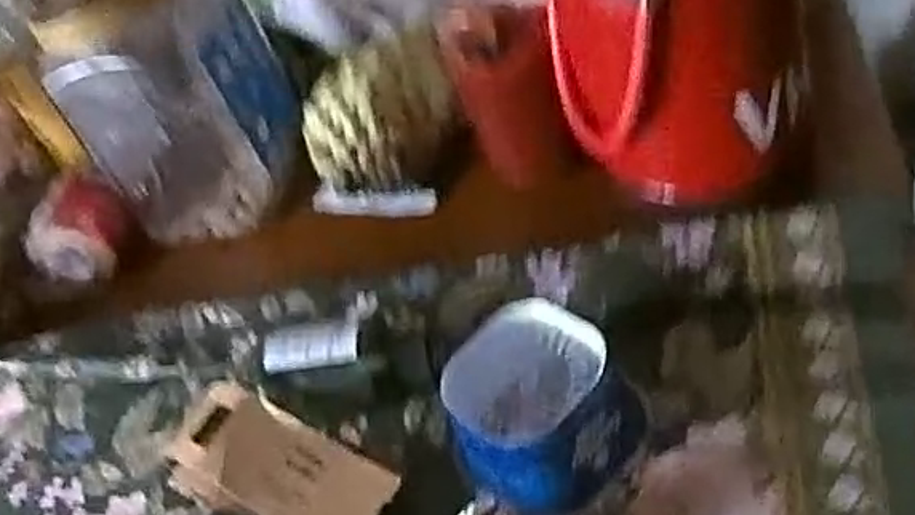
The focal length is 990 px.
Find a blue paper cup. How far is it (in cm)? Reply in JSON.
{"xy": [546, 418], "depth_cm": 33.3}
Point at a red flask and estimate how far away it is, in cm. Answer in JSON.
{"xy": [679, 50], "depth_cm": 34.6}
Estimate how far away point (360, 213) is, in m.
0.491
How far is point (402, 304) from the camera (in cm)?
42.8
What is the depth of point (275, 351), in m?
0.387
